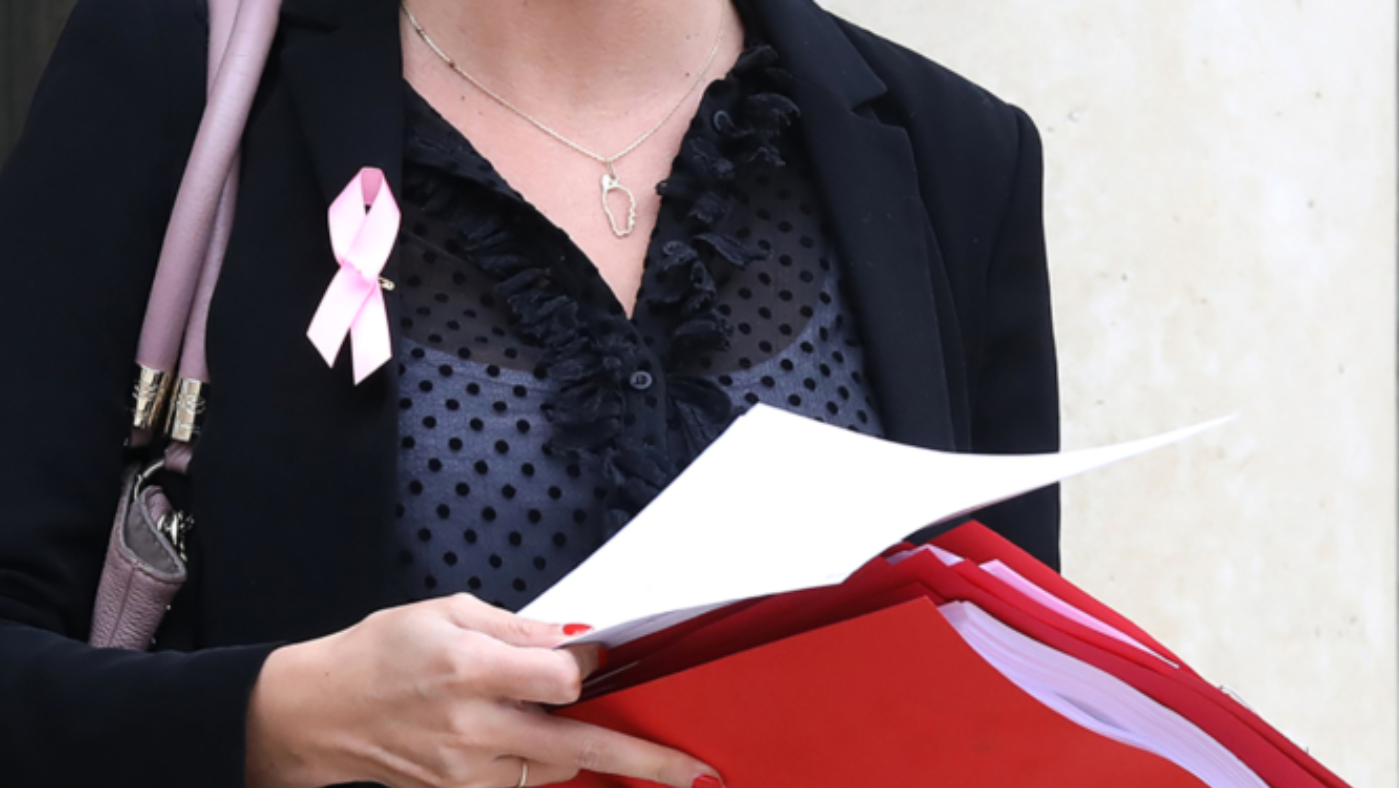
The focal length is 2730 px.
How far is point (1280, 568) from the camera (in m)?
1.697
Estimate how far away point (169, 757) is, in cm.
102.2
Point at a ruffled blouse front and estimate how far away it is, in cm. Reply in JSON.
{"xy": [534, 513], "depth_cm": 113.7}
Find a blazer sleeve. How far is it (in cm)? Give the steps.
Location: (1019, 354)
Endpoints: (1019, 110), (1028, 551)
Apparent size = sqrt((1028 - 1019)^2 + (551 - 110)^2) = 441 px
Physical size: about 21.3 cm
Distance = focal length * physical size / apparent size = 2730 * 21.3 / 441 = 131.9 cm
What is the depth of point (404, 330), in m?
1.161
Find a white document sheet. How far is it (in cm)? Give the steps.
Location: (786, 520)
Endpoints: (528, 608), (1215, 425)
Apparent size = sqrt((1215 - 528)^2 + (608 - 425)^2) = 711 px
Physical size: about 23.7 cm
Distance = focal length * physical size / apparent size = 2730 * 23.7 / 711 = 91.0 cm
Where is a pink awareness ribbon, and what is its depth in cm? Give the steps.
Location: (358, 274)
Endpoints: (356, 381), (368, 169)
Apparent size = sqrt((368 - 356)^2 + (381 - 169)^2) = 212 px
Physical size: about 8.9 cm
Distance = focal length * physical size / apparent size = 2730 * 8.9 / 212 = 114.6 cm
